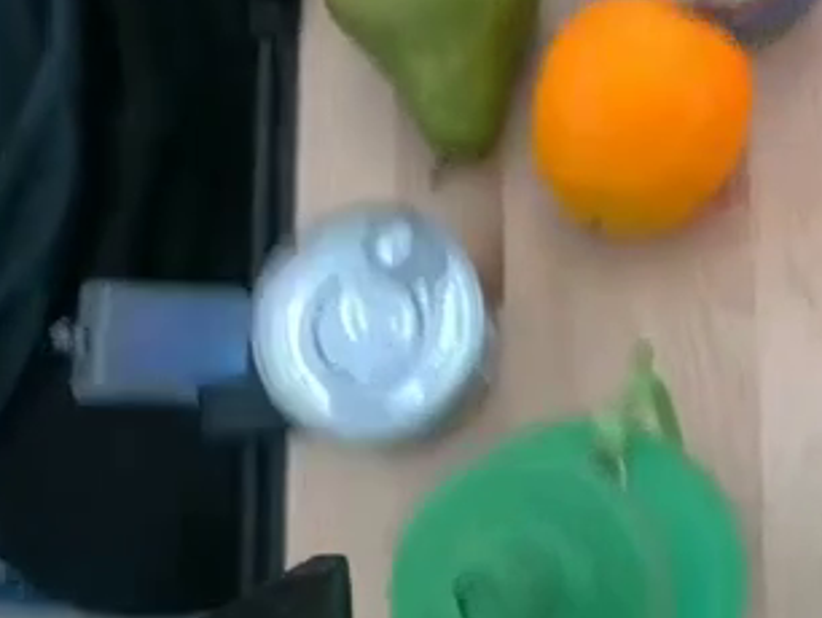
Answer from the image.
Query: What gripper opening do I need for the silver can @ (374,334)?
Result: roughly 0.087 m
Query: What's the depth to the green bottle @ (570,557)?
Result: roughly 0.136 m
